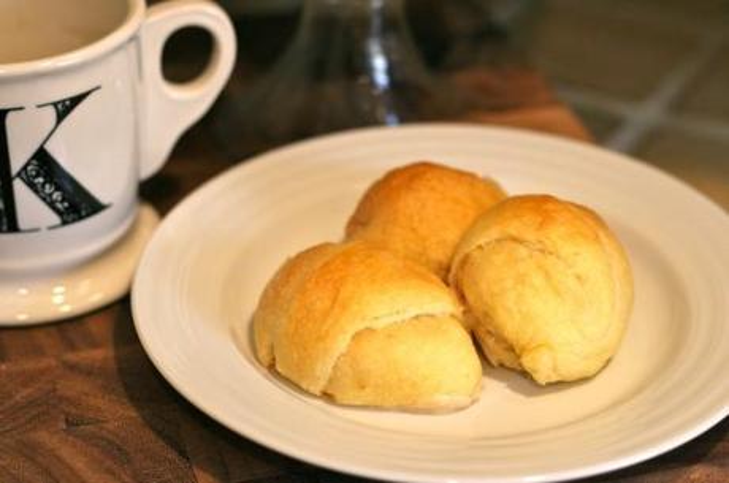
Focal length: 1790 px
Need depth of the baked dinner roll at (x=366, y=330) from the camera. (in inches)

It's roughly 21.8 inches from the lens.

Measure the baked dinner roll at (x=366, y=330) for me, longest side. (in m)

Estimated 0.072 metres.

